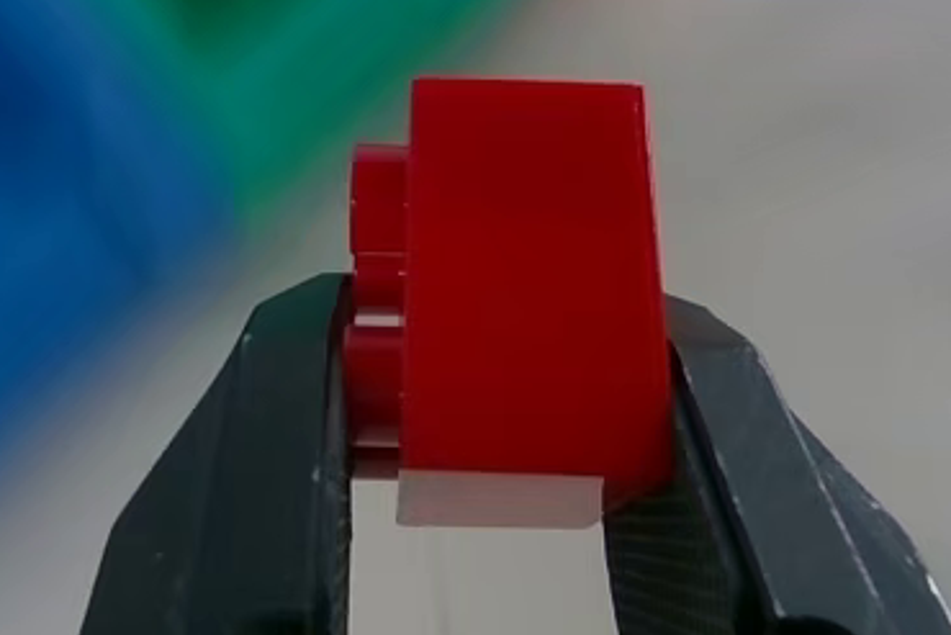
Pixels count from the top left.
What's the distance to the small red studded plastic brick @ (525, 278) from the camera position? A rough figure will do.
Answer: It's roughly 8 centimeters from the lens.
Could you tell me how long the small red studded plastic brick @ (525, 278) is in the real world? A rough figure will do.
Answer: It's about 4 centimeters long.
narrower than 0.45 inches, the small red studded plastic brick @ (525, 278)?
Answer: no
